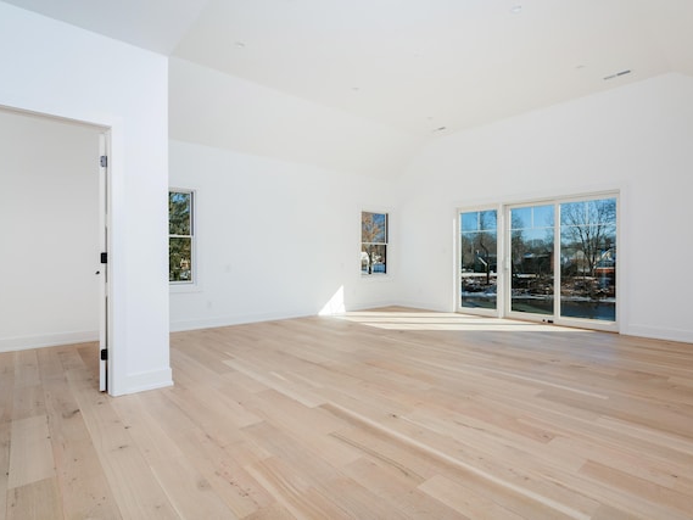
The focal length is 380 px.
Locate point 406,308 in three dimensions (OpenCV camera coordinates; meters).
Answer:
(1.33, 1.09, 8.35)

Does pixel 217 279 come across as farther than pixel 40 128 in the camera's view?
Yes

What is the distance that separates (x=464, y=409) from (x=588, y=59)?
4519 millimetres

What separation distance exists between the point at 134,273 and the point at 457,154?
6.34 m

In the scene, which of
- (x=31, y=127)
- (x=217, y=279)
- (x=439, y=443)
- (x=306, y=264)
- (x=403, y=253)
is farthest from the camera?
(x=403, y=253)

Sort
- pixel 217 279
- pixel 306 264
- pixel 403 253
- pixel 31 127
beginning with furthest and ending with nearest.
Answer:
1. pixel 403 253
2. pixel 306 264
3. pixel 217 279
4. pixel 31 127

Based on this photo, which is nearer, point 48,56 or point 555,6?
point 48,56

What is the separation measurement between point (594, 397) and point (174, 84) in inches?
228

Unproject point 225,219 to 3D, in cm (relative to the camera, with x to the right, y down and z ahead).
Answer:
(-199, -66, 629)

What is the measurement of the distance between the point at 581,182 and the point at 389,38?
391 cm

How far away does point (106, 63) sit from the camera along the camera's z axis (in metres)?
3.06

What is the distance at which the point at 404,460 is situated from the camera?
206 cm

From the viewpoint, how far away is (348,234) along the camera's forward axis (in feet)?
26.4

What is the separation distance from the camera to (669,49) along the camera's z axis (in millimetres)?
4203

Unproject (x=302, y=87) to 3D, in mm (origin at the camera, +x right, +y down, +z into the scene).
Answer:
(-614, -2441, 5342)

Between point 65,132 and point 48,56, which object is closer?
point 48,56

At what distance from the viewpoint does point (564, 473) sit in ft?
6.29

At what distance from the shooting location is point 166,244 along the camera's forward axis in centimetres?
337

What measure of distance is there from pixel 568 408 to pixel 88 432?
10.8ft

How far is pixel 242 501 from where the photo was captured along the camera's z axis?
173cm

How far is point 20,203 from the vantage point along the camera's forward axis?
4799mm

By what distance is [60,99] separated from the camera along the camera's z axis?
287 centimetres

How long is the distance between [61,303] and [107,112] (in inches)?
126
